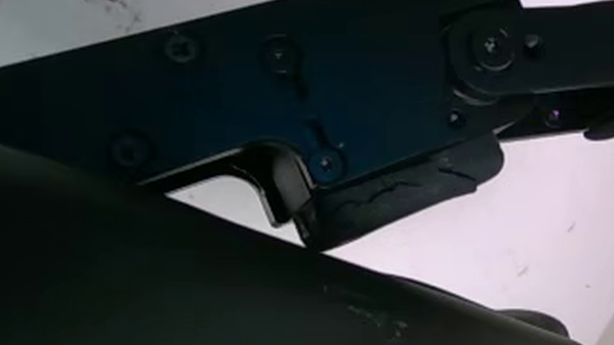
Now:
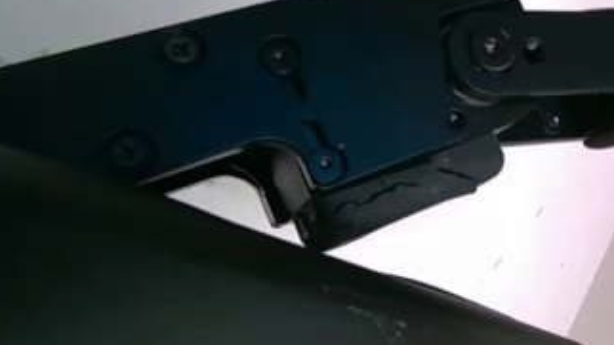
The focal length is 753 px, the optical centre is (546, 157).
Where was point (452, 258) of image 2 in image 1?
[479, 253]
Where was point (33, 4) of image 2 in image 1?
out of view
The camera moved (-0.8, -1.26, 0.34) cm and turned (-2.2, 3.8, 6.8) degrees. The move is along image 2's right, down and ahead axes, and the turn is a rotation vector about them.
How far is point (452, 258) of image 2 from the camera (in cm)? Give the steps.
Same point in image 1: (479, 253)
Lens distortion: small
With the camera's turn undone = (479, 253) rotated by (2.2, -3.8, -6.8) degrees = (439, 235)
Disparity in y = 235 - 258 = -23 px
Pixels from centre = 235 - 157 = 78 px
Depth = (focal length × move down - pixels from centre × move ahead) / disparity = (753 × (-1.26) - 78 × 0.34) / (-23) = (-948.78 - 26.52) / (-23) = -975.3 / (-23) = 42.4 cm
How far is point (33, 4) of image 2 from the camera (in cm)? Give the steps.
Same point in image 1: out of view, so can't triangulate
Depth by eye ≈ 19.6 cm
